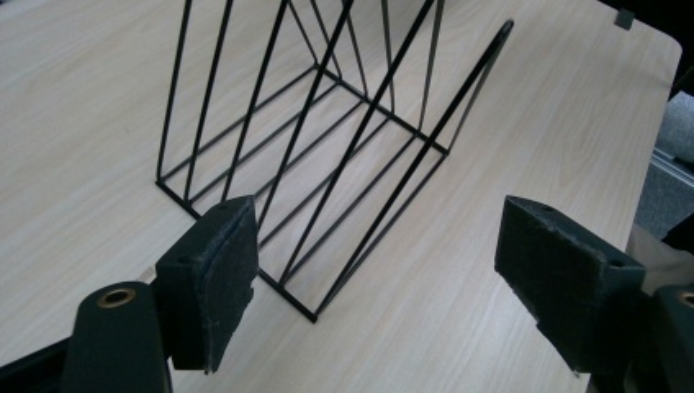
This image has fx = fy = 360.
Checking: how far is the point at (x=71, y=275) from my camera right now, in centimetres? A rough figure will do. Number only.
24
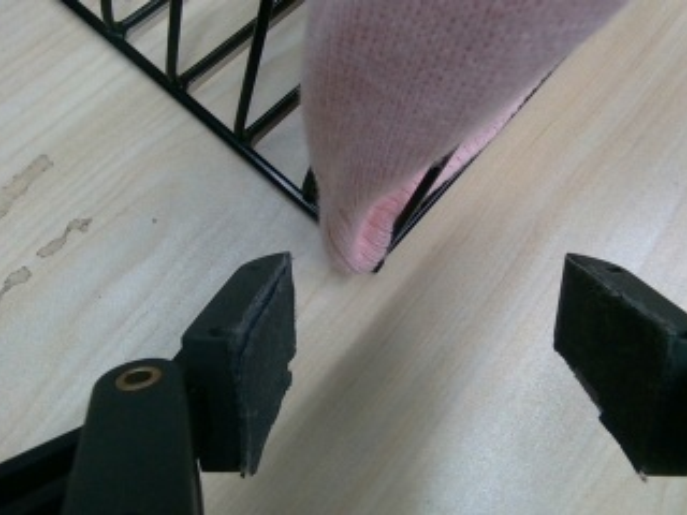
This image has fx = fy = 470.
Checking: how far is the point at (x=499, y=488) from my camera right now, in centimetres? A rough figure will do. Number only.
14
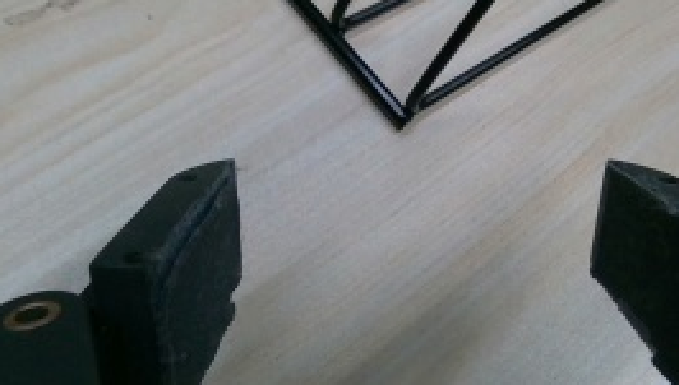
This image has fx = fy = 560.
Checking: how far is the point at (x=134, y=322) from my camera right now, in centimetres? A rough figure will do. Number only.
7
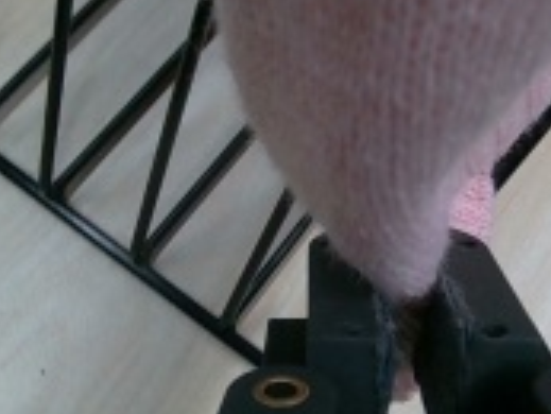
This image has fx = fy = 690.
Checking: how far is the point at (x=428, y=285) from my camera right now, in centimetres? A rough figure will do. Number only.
9
